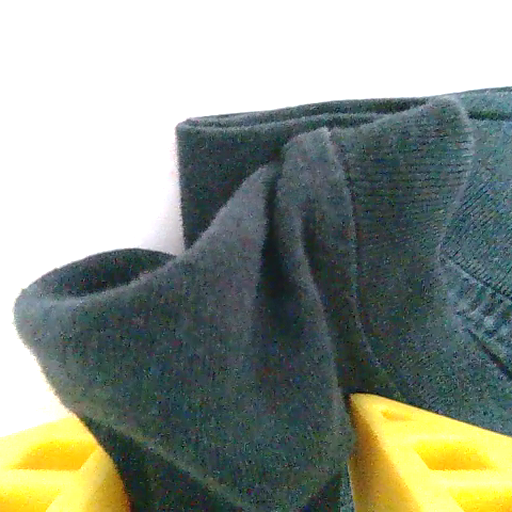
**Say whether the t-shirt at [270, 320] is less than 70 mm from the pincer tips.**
Yes.

